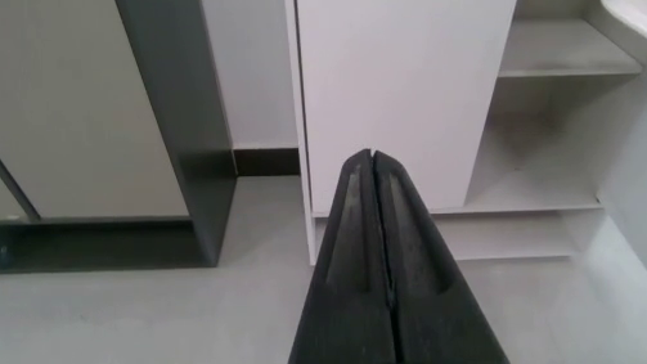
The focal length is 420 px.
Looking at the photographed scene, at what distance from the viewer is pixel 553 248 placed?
0.801 meters

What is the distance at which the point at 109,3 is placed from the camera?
50.7 centimetres

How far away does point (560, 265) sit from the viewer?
815 mm

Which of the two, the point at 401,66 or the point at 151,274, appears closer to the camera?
the point at 401,66

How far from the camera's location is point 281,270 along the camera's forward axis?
83.2 centimetres

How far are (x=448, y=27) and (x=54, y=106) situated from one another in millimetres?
544

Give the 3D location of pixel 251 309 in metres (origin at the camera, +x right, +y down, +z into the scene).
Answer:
(-0.131, 0.233, 0.772)

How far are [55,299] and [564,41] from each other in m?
1.016

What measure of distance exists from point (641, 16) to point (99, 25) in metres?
0.577

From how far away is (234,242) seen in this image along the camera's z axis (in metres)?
0.890

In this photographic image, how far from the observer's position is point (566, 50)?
2.115 ft

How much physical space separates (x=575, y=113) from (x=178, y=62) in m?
0.734

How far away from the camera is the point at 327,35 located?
53.4 centimetres

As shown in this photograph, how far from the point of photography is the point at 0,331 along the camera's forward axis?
76.3cm

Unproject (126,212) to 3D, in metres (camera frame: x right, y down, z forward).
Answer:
(-0.338, 0.053, 0.735)

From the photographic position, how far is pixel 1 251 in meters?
0.828

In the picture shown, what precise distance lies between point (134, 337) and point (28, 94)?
42.8 cm

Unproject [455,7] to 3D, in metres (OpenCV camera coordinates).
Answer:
(0.162, -0.213, 0.507)

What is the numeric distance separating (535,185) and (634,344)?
0.311 m

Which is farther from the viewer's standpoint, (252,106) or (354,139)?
(252,106)

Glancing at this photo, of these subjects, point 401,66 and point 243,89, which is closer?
point 401,66
